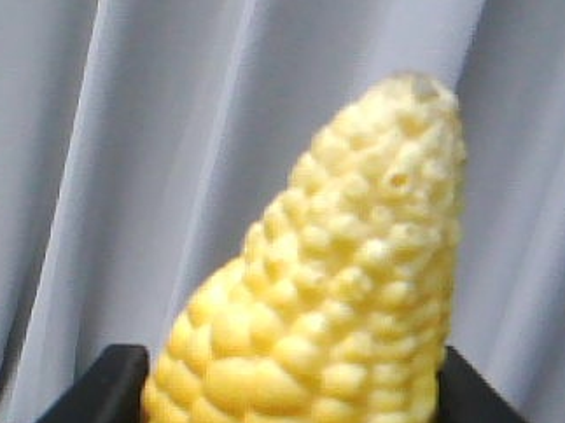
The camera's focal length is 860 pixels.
sensor-to-pixel column 237, row 415 distance (meters) = 0.10
camera distance difference pixel column 77, row 109 vs pixel column 394, row 168 (meters) = 0.62
camera depth of pixel column 387, row 422 (meters) = 0.10
measured depth of pixel column 432, row 49 (meters) = 0.59
